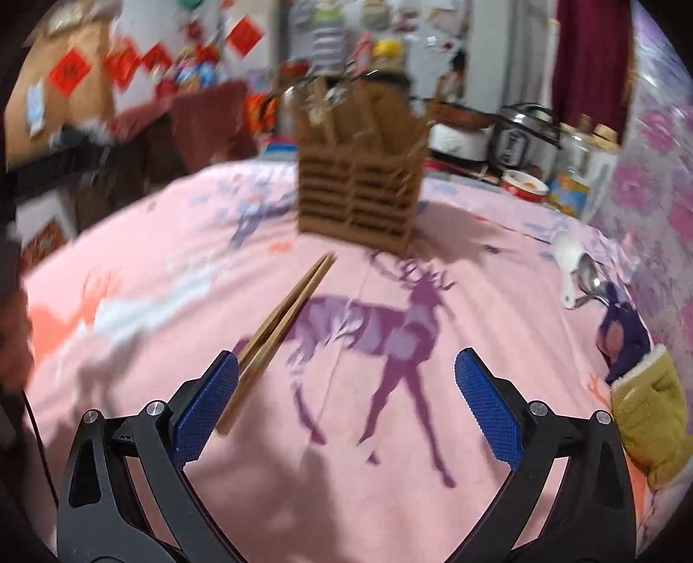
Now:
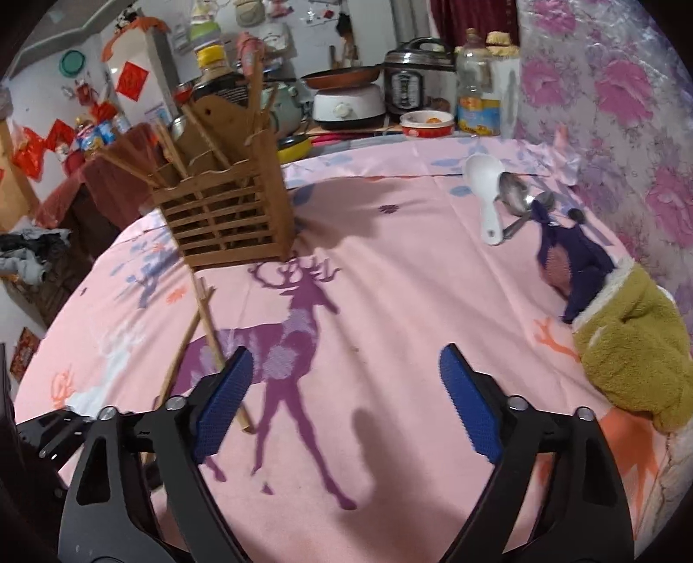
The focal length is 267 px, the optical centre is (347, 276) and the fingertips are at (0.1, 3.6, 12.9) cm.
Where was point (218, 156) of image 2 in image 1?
[375, 140]
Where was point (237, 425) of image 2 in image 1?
[349, 391]
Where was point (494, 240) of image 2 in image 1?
[569, 304]
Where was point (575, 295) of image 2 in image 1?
[618, 364]
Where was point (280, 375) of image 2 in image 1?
[401, 356]
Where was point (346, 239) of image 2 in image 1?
[461, 260]
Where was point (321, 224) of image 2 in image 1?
[438, 239]
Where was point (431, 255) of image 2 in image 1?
[525, 299]
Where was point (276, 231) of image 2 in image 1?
[406, 230]
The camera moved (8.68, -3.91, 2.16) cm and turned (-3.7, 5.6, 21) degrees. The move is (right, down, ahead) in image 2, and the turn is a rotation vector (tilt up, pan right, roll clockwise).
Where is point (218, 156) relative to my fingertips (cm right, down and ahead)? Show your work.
Same point in image 1: (375, 140)
Lens distortion: too large to triangulate
Estimated depth ≈ 24.9 cm
Right of the camera ≈ -14.2 cm
Down from the camera ≈ -13.3 cm
From the fingertips = (right, down, depth) - fingertips = (-14.2, -13.3, 24.9) - (0.1, 3.6, 12.9) = (-14.3, -16.9, 12.0) cm
Between the fingers? no
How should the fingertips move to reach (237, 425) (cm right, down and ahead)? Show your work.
Same point in image 1: (349, 391)
Lens distortion: too large to triangulate
Estimated depth ≈ 15.3 cm
Right of the camera ≈ -7.6 cm
Down from the camera ≈ 10.3 cm
From the fingertips = (right, down, depth) - fingertips = (-7.6, 10.3, 15.3) - (0.1, 3.6, 12.9) = (-7.7, 6.7, 2.4) cm
Between the fingers? no
